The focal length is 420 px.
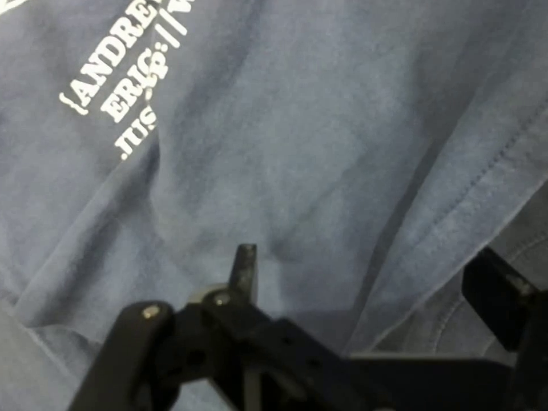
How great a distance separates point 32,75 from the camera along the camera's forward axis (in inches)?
7.62

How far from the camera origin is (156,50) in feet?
0.608

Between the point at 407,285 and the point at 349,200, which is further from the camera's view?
the point at 349,200

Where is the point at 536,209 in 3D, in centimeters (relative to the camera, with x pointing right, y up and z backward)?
(11.0, -0.2, -17.4)

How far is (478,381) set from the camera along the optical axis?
88mm

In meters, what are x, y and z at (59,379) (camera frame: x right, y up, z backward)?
(-0.104, -0.085, -0.205)

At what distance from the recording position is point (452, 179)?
0.492 feet

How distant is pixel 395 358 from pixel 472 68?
13.1cm

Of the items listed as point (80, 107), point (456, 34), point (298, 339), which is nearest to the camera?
point (298, 339)

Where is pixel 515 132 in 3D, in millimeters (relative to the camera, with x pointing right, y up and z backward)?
(84, 25, -144)

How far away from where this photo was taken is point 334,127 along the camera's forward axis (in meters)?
0.181

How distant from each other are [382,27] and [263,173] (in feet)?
0.259

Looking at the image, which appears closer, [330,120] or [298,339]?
[298,339]

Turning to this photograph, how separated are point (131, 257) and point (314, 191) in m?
0.090

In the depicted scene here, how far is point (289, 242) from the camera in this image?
19.1cm

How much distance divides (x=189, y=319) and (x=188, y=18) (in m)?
0.131

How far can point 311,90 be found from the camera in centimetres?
18.0

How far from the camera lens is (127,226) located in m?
0.196

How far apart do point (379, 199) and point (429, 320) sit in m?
0.059

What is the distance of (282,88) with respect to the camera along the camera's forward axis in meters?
0.182

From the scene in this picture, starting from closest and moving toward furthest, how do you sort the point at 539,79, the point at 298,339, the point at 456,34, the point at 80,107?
1. the point at 298,339
2. the point at 539,79
3. the point at 456,34
4. the point at 80,107

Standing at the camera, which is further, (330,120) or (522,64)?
(330,120)

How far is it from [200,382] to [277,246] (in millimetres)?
71
